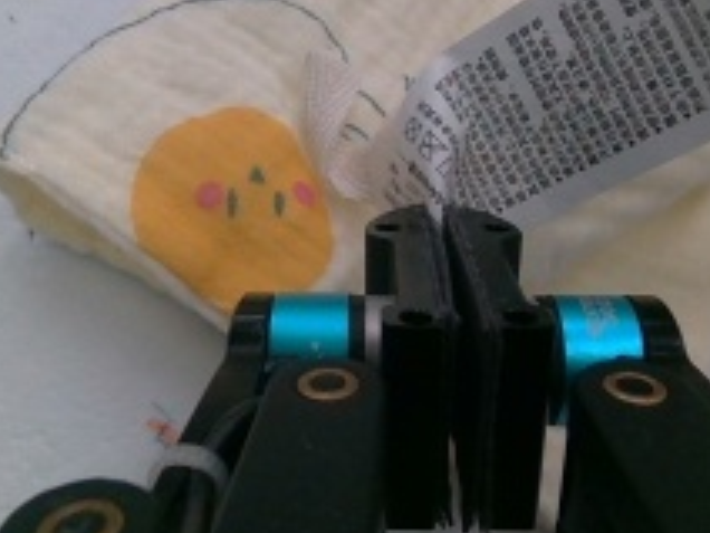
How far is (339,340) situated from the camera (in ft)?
0.28

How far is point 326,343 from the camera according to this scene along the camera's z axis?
0.275ft

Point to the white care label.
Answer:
(641, 51)

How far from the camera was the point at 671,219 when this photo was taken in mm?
146

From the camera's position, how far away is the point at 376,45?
6.01 inches

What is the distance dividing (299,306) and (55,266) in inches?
2.97

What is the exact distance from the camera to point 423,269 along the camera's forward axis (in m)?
0.09

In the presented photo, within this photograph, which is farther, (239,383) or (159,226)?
(159,226)

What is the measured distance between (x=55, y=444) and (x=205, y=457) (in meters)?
0.07

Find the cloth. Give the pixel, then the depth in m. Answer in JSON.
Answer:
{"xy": [229, 115], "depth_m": 0.133}

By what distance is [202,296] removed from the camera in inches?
4.89

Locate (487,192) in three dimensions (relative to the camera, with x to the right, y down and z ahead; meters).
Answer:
(0.023, -0.013, 0.126)

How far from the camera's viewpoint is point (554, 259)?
13.0 cm

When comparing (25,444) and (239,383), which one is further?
(25,444)

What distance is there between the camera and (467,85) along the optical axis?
4.86 inches

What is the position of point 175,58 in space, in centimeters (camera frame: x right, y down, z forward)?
(-3.3, -3.8, 13.3)

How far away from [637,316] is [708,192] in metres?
0.09

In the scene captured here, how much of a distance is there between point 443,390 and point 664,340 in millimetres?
25

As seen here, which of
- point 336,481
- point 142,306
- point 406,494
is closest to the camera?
point 336,481
